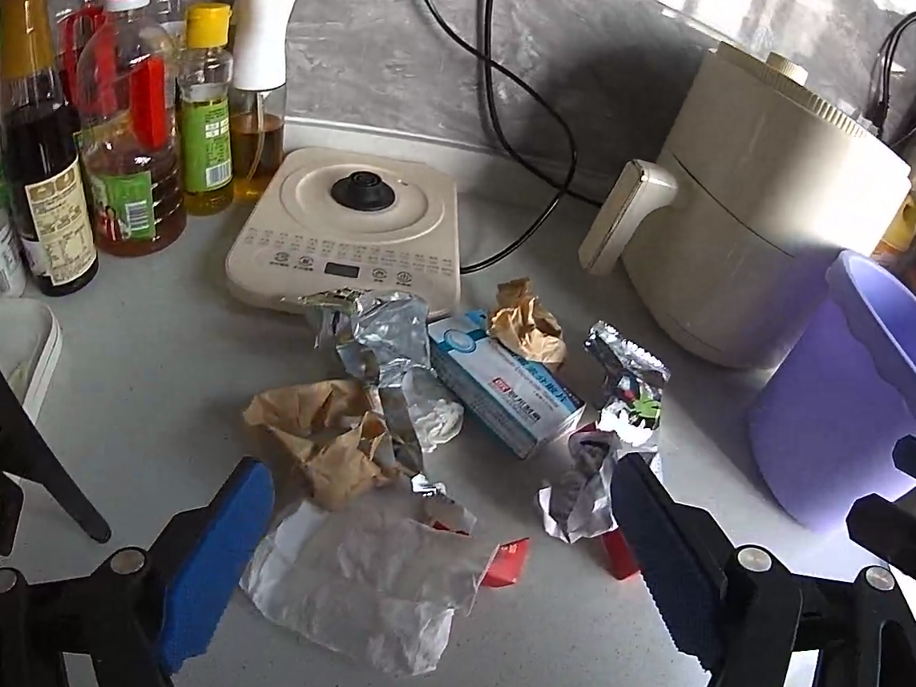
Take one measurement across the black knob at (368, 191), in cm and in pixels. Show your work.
Real size ≈ 5.5 cm
Edge pixels: (331, 191), (393, 191)
Size in pixels = 393 − 331 = 62 px
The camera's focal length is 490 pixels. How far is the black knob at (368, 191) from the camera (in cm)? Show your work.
Depth = focal length × real size ÷ size in pixels = 490 × 5.5 ÷ 62 = 43.5 cm
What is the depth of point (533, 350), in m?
0.317
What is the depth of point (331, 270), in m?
0.342
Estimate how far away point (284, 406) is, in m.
0.261
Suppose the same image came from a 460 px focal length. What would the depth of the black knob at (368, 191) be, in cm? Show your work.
Depth = focal length × real size ÷ size in pixels = 460 × 5.5 ÷ 62 = 40.8 cm
